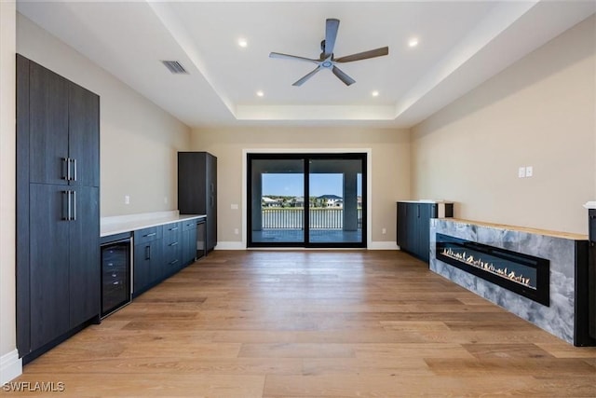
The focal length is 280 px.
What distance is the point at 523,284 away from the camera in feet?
9.50

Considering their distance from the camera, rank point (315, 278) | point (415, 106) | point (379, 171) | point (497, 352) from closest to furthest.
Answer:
point (497, 352)
point (315, 278)
point (415, 106)
point (379, 171)

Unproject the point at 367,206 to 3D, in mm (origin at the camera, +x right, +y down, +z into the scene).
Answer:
(1706, 183, 6762)

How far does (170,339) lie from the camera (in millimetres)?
2479

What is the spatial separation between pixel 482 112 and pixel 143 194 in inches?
216

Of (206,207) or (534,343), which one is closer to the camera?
(534,343)

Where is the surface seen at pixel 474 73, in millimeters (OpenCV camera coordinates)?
(2398, -1709, 3738)

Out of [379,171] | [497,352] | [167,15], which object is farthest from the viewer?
[379,171]

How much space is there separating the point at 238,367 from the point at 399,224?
5238mm

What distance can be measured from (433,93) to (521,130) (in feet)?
5.08

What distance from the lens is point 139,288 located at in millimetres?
3512

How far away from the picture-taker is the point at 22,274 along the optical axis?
1999 millimetres

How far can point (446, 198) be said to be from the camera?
5.13 m

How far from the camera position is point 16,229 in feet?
6.44

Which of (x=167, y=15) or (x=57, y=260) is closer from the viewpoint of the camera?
(x=57, y=260)

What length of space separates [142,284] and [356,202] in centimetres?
499

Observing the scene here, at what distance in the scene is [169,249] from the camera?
4.30 m

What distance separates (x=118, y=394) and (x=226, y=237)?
196 inches

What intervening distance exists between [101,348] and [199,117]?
4668 mm

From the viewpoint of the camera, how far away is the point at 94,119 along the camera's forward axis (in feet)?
8.88

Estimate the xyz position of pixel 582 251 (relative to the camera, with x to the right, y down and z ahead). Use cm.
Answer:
(243, 45, 235)

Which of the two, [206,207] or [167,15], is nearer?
[167,15]

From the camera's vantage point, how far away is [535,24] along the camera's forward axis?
267 cm
